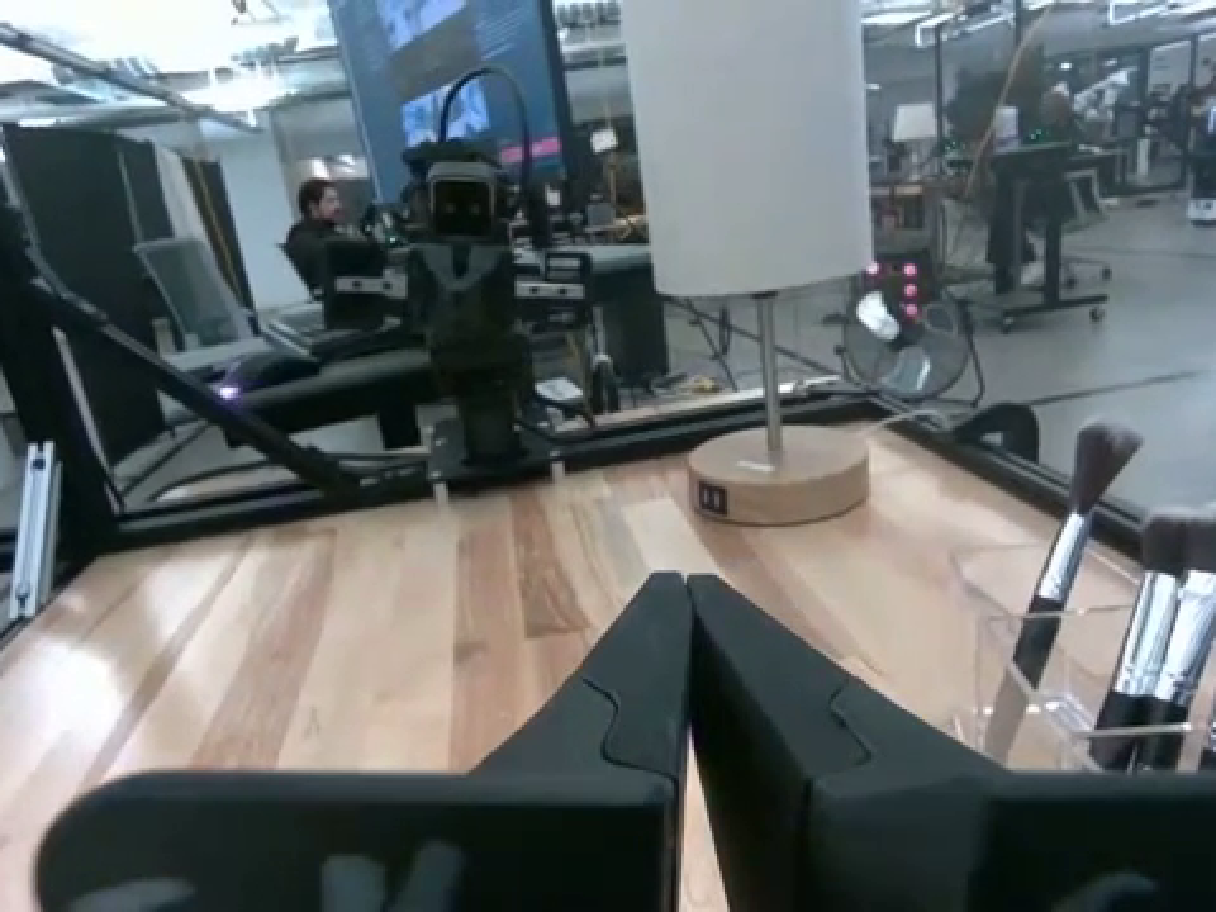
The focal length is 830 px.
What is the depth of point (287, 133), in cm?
429.1
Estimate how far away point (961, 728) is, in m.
0.365
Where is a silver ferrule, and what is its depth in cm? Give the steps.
Position in the image: (1062, 566)
Edges: (1051, 598), (1079, 514)
Span in pixels = √((1079 − 1051)² + (598 − 514)²) = 89 px
Actual span ≈ 3.7 cm
Depth = focal length × actual span / span in pixels = 830 × 3.7 / 89 = 34.5 cm
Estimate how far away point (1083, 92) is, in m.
4.402
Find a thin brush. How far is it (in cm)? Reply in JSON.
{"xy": [1141, 657], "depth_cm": 27.9}
